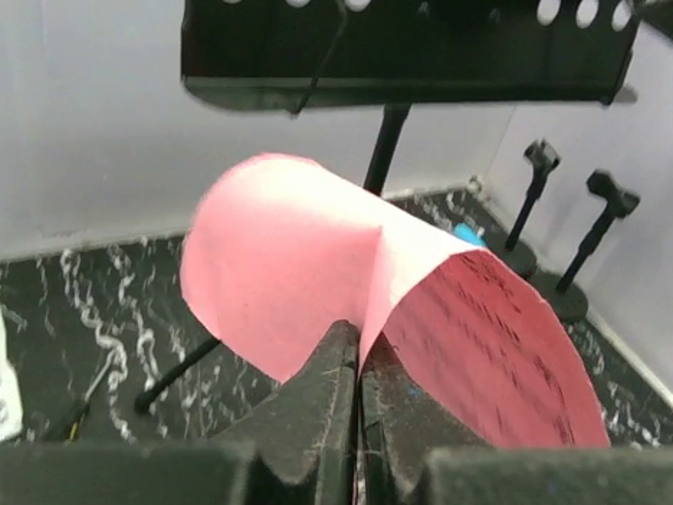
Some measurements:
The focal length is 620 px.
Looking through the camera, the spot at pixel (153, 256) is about 901 millimetres away.
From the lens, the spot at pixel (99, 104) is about 791 millimetres away.
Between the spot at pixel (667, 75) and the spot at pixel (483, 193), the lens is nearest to the spot at pixel (667, 75).
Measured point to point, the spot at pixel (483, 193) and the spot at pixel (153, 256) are 642 millimetres apart.
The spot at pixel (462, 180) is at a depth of 1226 millimetres.
